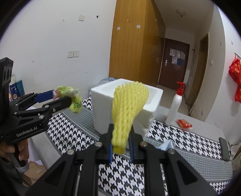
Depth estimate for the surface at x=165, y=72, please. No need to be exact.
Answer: 3.3 meters
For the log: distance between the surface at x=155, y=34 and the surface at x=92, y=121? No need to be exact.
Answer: 2.2 meters
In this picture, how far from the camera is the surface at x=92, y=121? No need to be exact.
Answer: 0.4 meters
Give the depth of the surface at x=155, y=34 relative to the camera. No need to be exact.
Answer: 1.6 meters
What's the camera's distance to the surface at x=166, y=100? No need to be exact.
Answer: 2.4 meters
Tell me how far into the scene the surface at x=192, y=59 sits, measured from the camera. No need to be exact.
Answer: 2.3 meters
